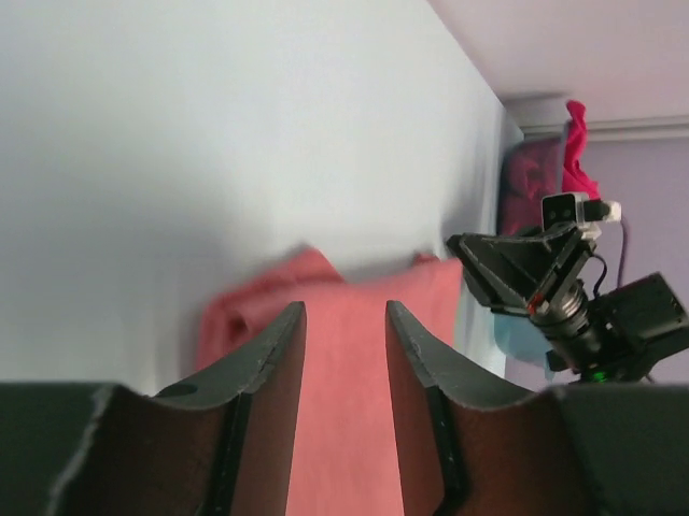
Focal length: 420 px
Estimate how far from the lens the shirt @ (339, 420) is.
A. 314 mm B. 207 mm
B
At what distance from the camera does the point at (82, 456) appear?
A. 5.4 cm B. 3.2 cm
B
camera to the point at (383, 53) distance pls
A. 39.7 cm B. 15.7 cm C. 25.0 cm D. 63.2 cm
C
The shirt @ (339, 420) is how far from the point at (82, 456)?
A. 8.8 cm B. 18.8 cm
B
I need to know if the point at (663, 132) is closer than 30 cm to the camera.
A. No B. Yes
A
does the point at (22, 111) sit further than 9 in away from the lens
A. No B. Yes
A
